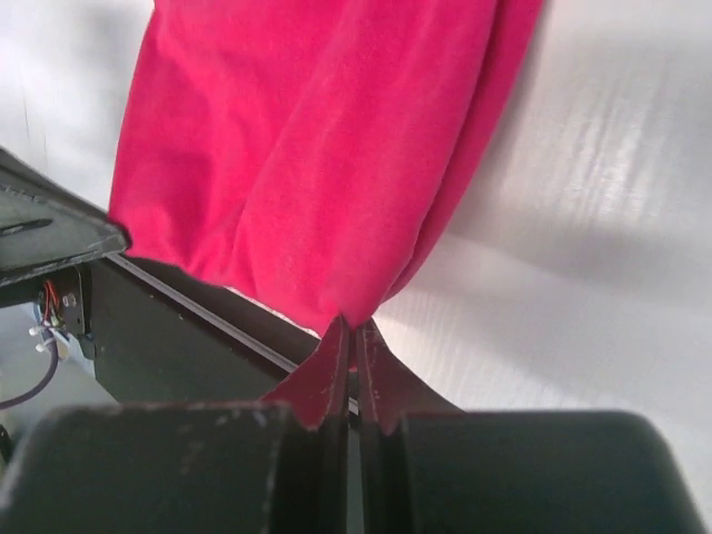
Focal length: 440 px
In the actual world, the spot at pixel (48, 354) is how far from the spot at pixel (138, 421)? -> 57.8 cm
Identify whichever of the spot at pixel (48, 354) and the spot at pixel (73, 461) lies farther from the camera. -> The spot at pixel (48, 354)
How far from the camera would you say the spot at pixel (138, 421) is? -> 3.2 cm
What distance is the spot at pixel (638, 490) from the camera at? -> 2.9 cm
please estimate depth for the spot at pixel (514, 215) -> 16.6 cm
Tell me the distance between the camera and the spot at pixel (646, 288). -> 14.5 cm
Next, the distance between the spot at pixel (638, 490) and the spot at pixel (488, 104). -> 14.6 cm
